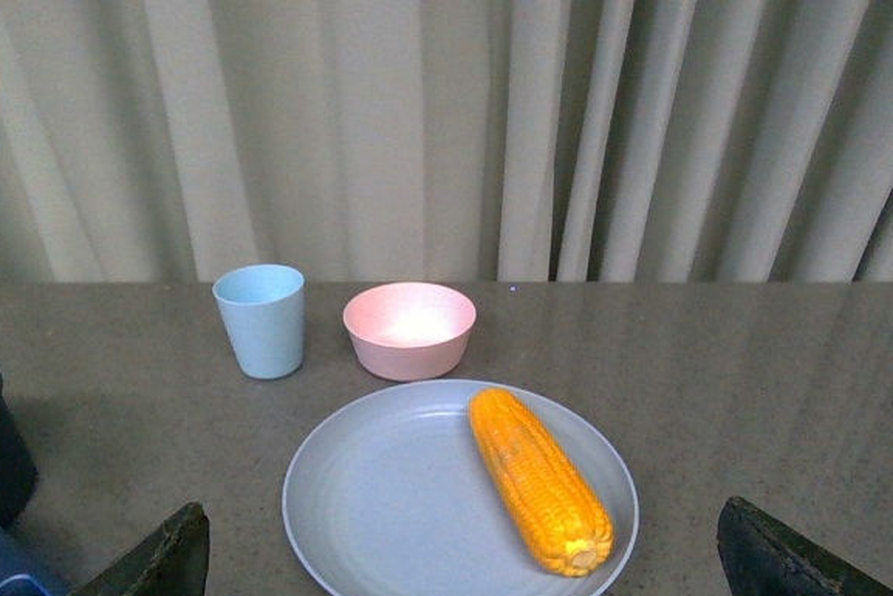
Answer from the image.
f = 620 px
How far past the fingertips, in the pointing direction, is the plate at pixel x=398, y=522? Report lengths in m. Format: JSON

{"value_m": 0.224}

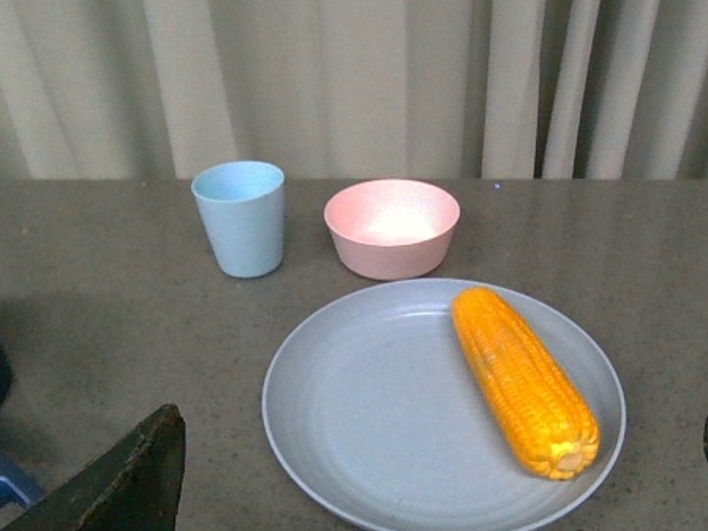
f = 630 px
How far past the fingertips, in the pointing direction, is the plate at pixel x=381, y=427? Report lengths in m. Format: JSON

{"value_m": 0.221}

